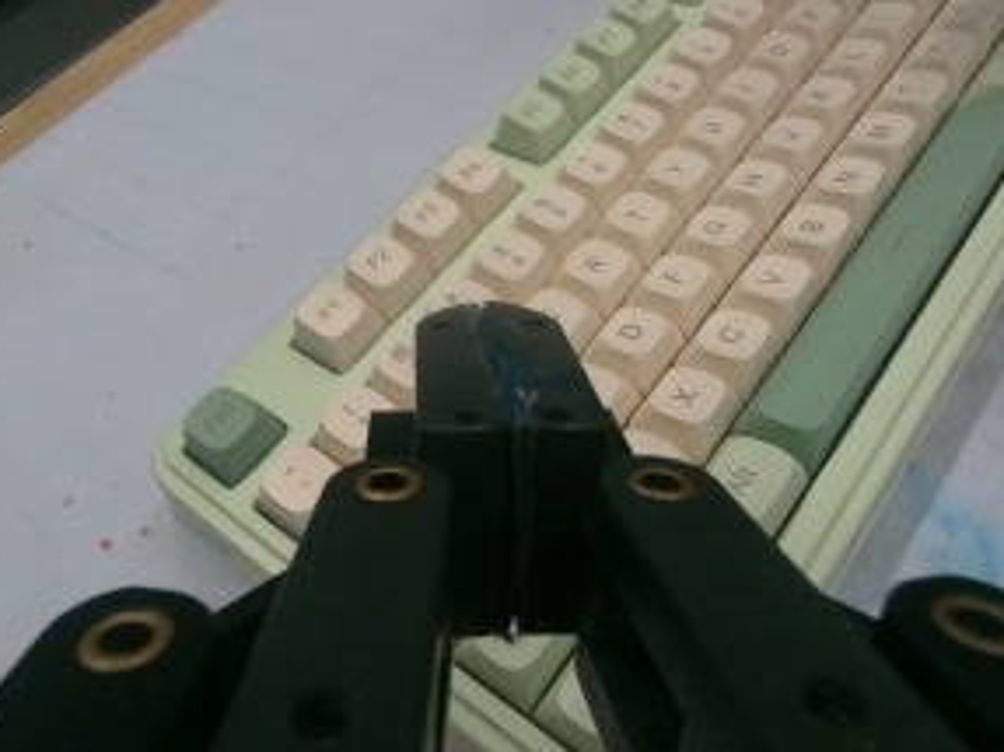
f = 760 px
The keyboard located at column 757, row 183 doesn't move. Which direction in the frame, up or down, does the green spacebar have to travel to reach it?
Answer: up
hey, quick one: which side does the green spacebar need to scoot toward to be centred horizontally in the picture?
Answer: left
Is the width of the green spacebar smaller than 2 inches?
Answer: yes
